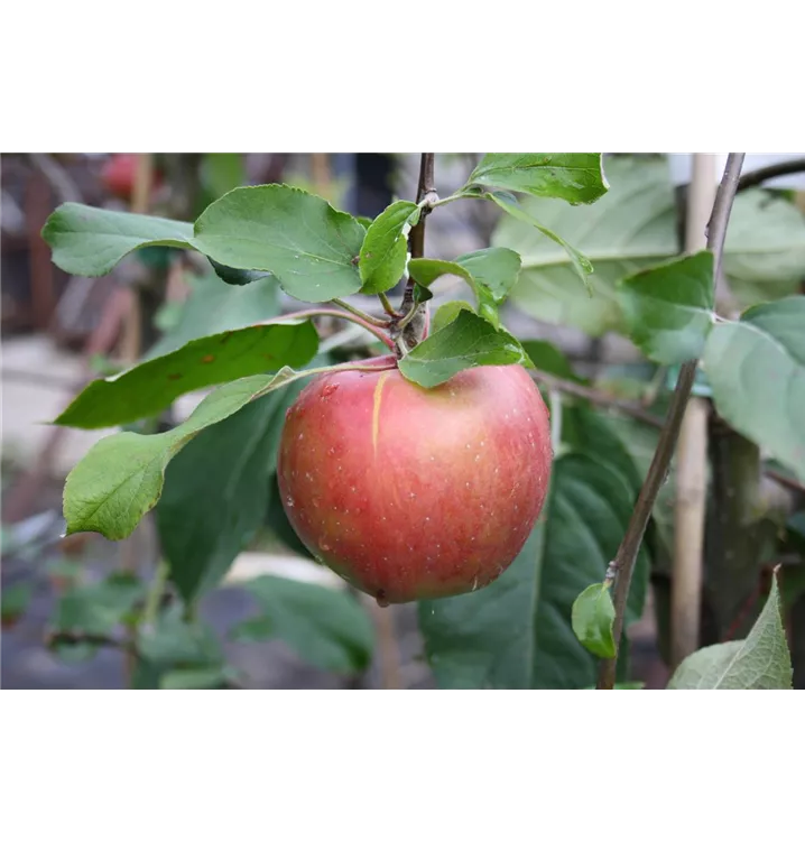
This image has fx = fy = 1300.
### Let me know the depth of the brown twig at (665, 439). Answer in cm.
Approx. 36 cm.

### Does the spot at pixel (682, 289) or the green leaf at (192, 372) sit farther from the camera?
The green leaf at (192, 372).

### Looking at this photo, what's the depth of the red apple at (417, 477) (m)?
Approx. 0.34 m.

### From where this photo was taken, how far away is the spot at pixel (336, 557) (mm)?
Approx. 358 mm.

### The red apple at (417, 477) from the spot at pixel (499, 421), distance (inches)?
Approx. 1 in.

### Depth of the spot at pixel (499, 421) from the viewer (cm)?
Approx. 35 cm.

